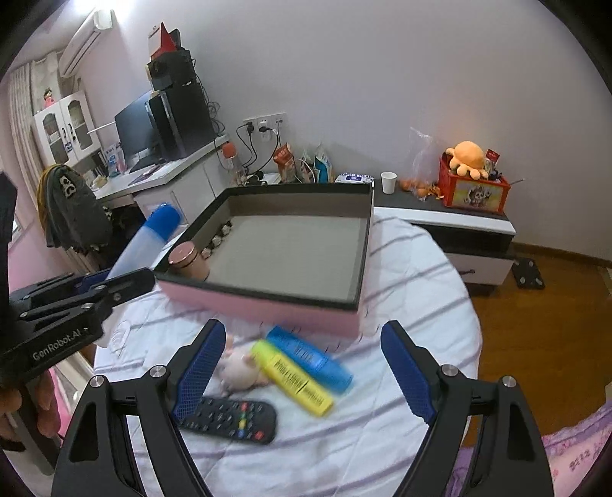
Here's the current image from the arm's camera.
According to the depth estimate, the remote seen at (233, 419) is 17.8 cm from the camera.
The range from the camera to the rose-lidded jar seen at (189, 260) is 30.4 cm.
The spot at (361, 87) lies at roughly 82.8 cm from the camera.
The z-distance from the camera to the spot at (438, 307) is 23.7 cm.
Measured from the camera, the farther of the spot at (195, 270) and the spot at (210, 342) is the spot at (195, 270).
